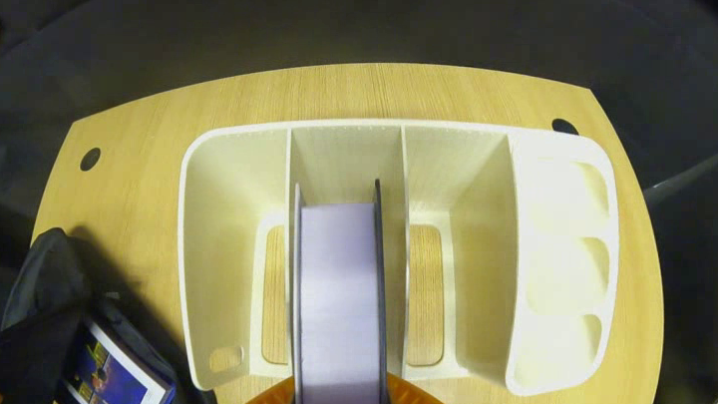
Has pixel (452,73) got more than 100 centimetres of space between it and the camera? No.
Which is nearer to the camera, would you say: pixel (194,340) or pixel (248,357)? Pixel (194,340).
How far does pixel (479,296) lie from the point of view of this shot? A rough figure will do. Say it as you would aloud. Twenty-eight centimetres.
